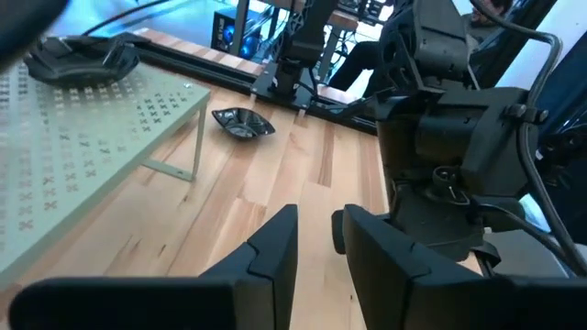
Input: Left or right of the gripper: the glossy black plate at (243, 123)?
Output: Left
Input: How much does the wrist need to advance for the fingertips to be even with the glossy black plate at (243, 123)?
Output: 16.2 inches
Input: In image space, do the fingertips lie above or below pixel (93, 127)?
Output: Below
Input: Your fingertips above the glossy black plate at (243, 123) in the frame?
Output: No
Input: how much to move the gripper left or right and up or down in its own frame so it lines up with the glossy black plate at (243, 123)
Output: Left 4.0 inches, down 1.9 inches
